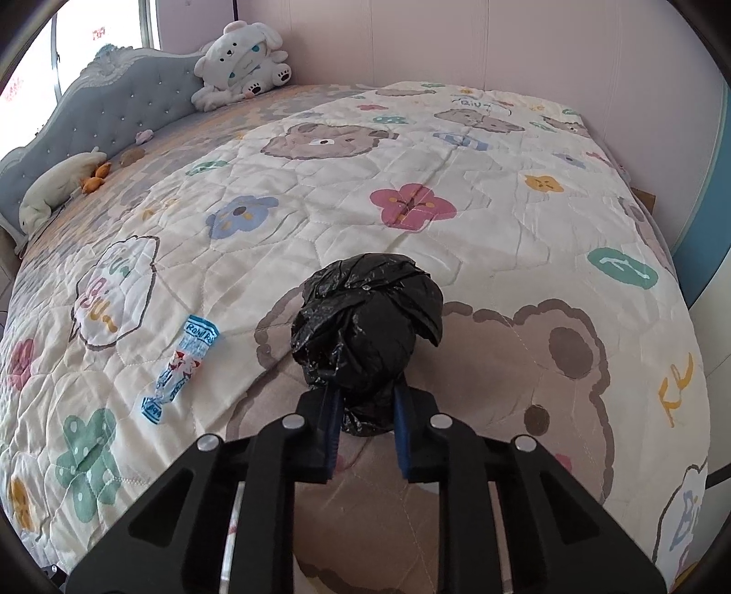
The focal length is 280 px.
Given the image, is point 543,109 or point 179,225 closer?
point 179,225

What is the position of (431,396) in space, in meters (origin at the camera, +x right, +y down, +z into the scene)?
(0.023, 0.036, 0.096)

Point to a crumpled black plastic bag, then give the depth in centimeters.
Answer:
(366, 329), 10.5 centimeters

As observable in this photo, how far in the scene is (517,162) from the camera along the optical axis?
1.186 ft

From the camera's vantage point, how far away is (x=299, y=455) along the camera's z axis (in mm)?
68

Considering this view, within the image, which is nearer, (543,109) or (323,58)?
(543,109)

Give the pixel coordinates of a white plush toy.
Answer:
[242, 60]

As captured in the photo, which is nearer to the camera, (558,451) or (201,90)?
(558,451)

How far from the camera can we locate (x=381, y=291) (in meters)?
0.120

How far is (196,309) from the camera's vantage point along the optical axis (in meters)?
0.184

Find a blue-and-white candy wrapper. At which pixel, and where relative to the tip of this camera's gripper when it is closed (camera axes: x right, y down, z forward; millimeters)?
(183, 366), offset (-112, 5, 10)

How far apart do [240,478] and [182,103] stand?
2.052 meters

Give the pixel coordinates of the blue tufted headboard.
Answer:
[114, 105]

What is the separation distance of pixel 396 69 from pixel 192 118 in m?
1.180

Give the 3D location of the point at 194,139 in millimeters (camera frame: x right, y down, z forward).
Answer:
(-614, -559, 740)

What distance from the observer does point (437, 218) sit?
0.811ft

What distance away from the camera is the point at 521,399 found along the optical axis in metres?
0.128

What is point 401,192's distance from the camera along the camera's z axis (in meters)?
0.282

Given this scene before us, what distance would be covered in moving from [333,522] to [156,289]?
229 millimetres

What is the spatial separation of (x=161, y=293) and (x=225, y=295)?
73 mm

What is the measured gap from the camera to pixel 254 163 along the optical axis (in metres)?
0.380
